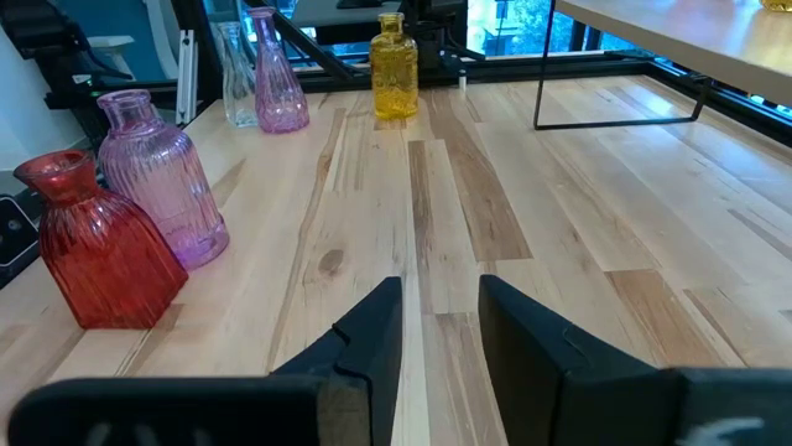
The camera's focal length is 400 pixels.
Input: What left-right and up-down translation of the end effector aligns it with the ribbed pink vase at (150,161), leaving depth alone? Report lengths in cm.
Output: left by 18.1 centimeters / up by 0.1 centimeters
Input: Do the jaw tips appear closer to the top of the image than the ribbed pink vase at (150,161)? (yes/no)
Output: no
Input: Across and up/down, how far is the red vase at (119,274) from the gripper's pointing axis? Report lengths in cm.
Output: left by 18.8 centimeters / down by 6.0 centimeters
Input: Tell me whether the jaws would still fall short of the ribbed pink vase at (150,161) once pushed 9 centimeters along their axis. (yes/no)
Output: yes
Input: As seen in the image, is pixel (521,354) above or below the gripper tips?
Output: below
